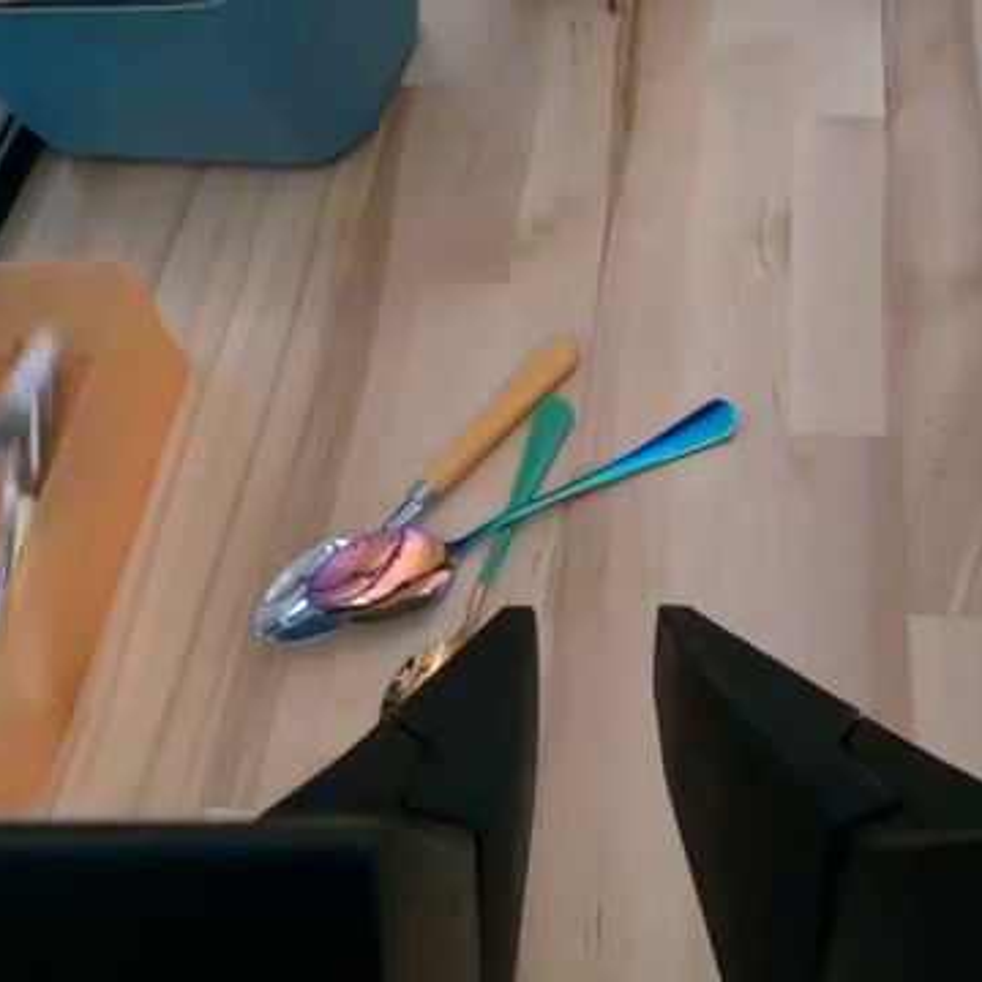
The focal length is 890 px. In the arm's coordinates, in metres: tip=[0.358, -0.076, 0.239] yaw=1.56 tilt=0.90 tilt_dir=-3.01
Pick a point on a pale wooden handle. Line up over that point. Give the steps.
Pale wooden handle: pixel (555, 355)
Going straight down, the gripper lands at: (667, 896)
Gap right in the image ≈ -0.033 m
Gap up in the image ≈ 0.239 m
Image right, in the arm's axes = (cos(yaw), sin(yaw)) = (cos(1.56), sin(1.56)) = (0.011, 1.000)
Image up, in the arm's axes = (-sin(yaw), cos(yaw)) = (-1.000, 0.011)
Move = gap right * image right + gap up * image up = -0.033 * (0.011, 1.000) + 0.239 * (-1.000, 0.011) = (-0.239, -0.030) m
New position = tip + move = (0.358, -0.076) + (-0.239, -0.030) = (0.119, -0.106) m
Distance to move = sqrt((-0.239)^2 + (-0.030)^2) = 0.241 m
Lined up to begin with (within 0.02 m)? 0.241 >= 0.02, so no
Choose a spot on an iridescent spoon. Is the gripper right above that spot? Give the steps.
Iridescent spoon: pixel (385, 574)
Going straight down, the gripper lands at: (667, 896)
Gap right in the image ≈ -0.105 m
Gap up in the image ≈ 0.124 m
Image right, in the arm's axes = (cos(yaw), sin(yaw)) = (cos(1.56), sin(1.56)) = (0.011, 1.000)
Image up, in the arm's axes = (-sin(yaw), cos(yaw)) = (-1.000, 0.011)
Move = gap right * image right + gap up * image up = -0.105 * (0.011, 1.000) + 0.124 * (-1.000, 0.011) = (-0.125, -0.104) m
New position = tip + move = (0.358, -0.076) + (-0.125, -0.104) = (0.233, -0.180) m
Distance to move = sqrt((-0.125)^2 + (-0.104)^2) = 0.163 m
Lined up (within 0.02 m)? 0.163 >= 0.02, so no
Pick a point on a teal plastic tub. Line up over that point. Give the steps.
Teal plastic tub: pixel (227, 80)
Going straight down, the gripper lands at: (667, 896)
Gap right in the image ≈ -0.189 m
Gap up in the image ≈ 0.382 m
Image right, in the arm's axes = (cos(yaw), sin(yaw)) = (cos(1.56), sin(1.56)) = (0.011, 1.000)
Image up, in the arm's axes = (-sin(yaw), cos(yaw)) = (-1.000, 0.011)
Move = gap right * image right + gap up * image up = -0.189 * (0.011, 1.000) + 0.382 * (-1.000, 0.011) = (-0.384, -0.185) m
New position = tip + move = (0.358, -0.076) + (-0.384, -0.185) = (-0.026, -0.261) m
Distance to move = sqrt((-0.384)^2 + (-0.185)^2) = 0.426 m
Lined up to begin with (within 0.02 m)? 0.426 >= 0.02, so no
